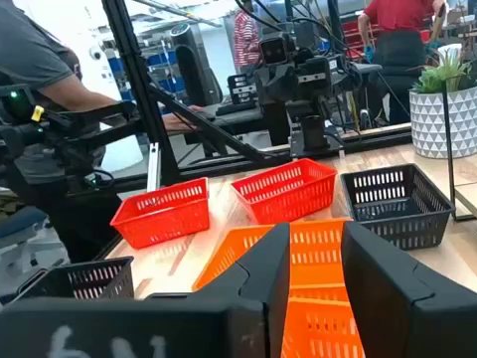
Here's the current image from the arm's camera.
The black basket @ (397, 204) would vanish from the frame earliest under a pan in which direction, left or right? Left.
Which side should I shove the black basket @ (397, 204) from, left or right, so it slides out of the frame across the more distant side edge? Right.
